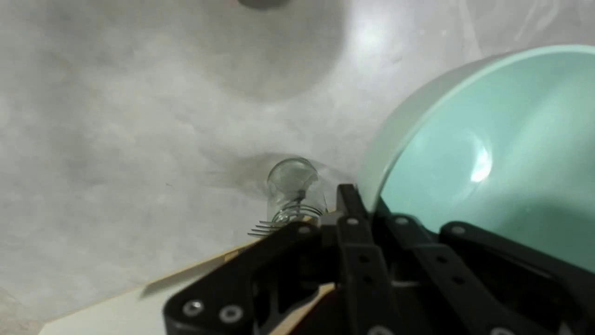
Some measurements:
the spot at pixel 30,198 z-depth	0.509 meters
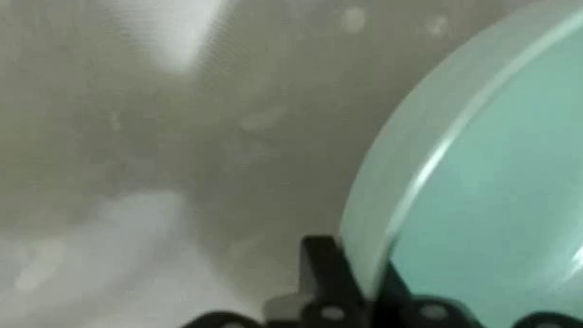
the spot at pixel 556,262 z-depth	0.225 meters
